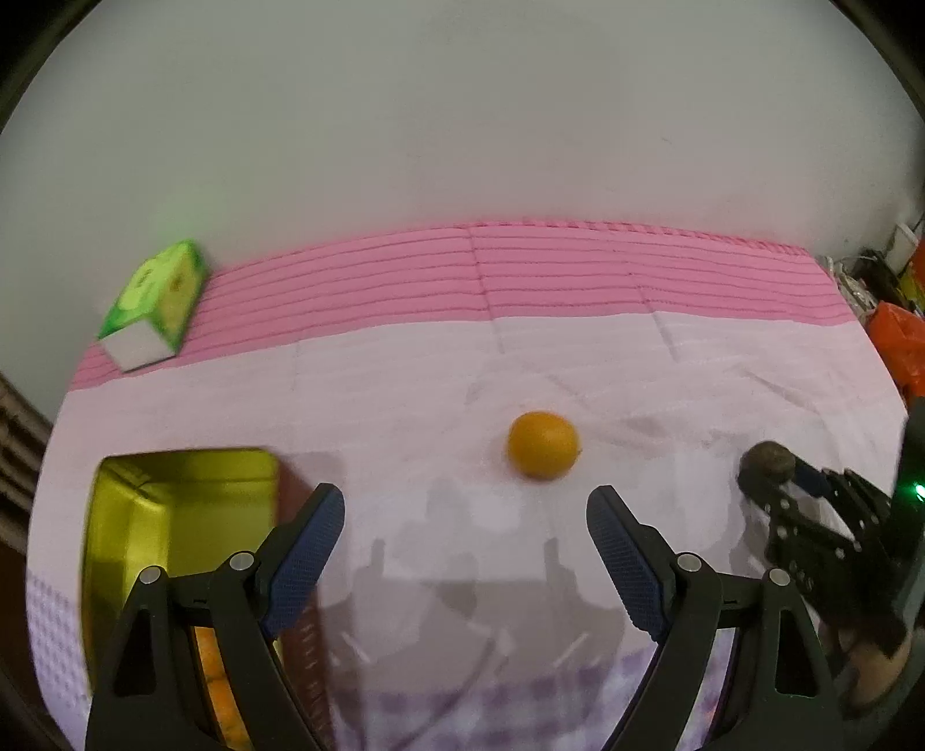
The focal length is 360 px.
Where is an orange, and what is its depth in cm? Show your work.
Location: (544, 447)
Endpoints: (508, 441), (580, 449)
Apparent size = √((580 - 508)² + (449 - 441)²) = 72 px
Real size ≈ 4.0 cm
Distance from the camera = focal length · real size / apparent size = 360 · 4.0 / 72 = 20.0 cm
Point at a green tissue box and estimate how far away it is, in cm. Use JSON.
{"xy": [162, 319], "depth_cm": 24.3}
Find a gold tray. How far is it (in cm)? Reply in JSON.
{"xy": [178, 512], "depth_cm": 17.9}
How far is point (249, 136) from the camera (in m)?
0.226
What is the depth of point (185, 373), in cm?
25.3
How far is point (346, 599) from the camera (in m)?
0.160
